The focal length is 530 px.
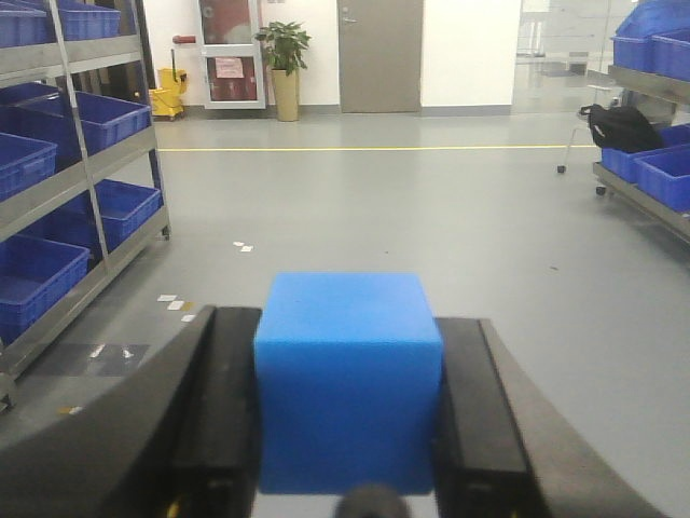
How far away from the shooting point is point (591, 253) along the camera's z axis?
7.767 ft

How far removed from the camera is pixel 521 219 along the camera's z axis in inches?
108.90

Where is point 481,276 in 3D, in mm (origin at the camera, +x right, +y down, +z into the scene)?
(609, 164, 2198)

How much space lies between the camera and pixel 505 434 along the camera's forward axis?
80 mm

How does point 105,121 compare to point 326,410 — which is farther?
point 105,121

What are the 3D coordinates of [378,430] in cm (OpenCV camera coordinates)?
(0.8, 3.5, 9.7)

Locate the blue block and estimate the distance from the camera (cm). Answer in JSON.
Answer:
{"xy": [347, 390], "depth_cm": 9.5}

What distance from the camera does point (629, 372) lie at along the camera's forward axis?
1607mm

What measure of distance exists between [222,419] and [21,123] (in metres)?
2.084

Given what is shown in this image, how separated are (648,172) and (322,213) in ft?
5.223

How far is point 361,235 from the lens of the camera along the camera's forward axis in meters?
2.645

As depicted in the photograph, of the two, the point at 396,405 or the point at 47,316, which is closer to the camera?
the point at 396,405

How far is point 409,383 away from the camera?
94mm

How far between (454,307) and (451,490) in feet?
6.454

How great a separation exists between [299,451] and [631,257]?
255.0cm

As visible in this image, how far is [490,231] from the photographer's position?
103.98 inches

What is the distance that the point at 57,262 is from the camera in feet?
6.132

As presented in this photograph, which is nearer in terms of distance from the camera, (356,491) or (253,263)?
(356,491)
